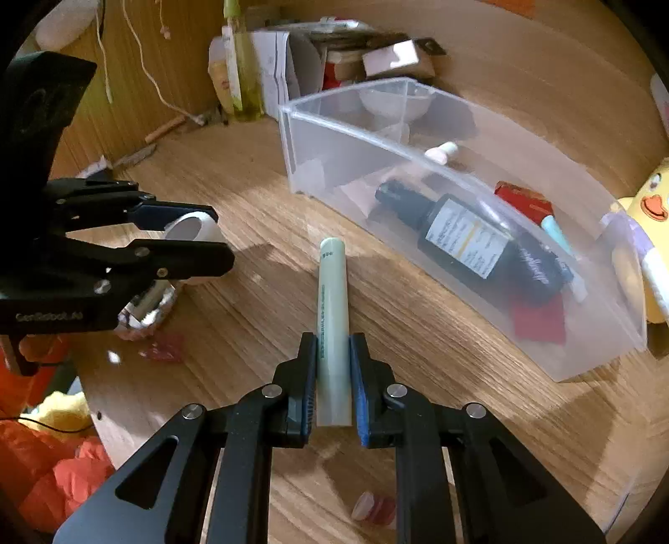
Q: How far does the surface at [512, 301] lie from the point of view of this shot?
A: 11.2 cm
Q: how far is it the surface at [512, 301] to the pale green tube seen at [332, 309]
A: 9.7 cm
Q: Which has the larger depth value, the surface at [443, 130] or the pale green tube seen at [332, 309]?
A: the surface at [443, 130]
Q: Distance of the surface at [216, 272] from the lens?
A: 12.2 cm
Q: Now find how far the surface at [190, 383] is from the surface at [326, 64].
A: 36.0 cm
